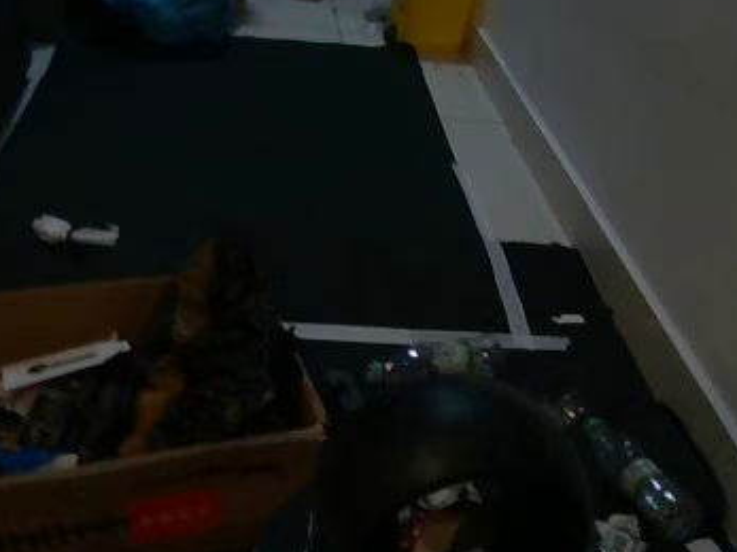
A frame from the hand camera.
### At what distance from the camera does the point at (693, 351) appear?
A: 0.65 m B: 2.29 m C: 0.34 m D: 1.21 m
D

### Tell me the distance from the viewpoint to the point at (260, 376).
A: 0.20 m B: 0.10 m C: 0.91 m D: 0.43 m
C

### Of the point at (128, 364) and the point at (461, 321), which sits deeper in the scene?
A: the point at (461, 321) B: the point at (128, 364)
A

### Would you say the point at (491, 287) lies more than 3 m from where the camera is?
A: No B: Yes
A

